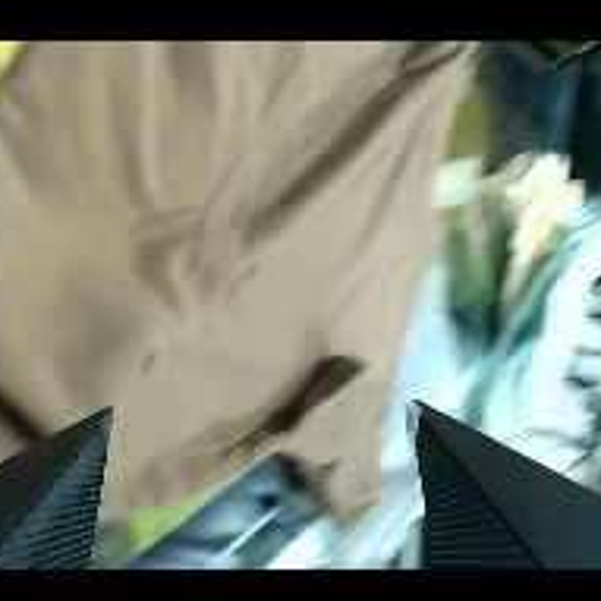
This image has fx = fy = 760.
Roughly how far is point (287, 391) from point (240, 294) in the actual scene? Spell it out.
Four inches.
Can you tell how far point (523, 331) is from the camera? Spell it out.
Thirty-nine inches.
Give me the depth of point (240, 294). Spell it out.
Eighteen inches.
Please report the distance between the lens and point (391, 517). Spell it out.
Thirty inches.
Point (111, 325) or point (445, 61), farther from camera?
Point (445, 61).
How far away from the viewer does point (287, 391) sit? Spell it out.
Twenty-one inches.
